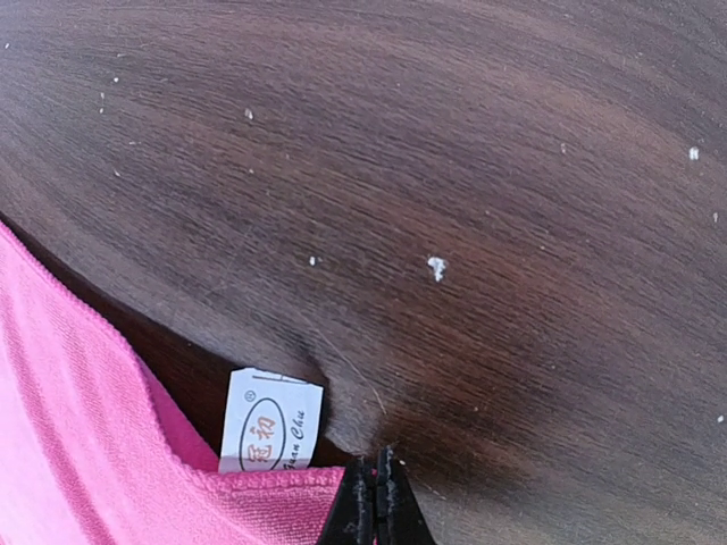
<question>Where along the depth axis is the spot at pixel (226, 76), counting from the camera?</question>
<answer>~4.2 in.</answer>
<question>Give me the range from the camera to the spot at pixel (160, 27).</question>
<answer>~4.4 in.</answer>
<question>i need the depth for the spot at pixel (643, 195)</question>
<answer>~3.4 in.</answer>
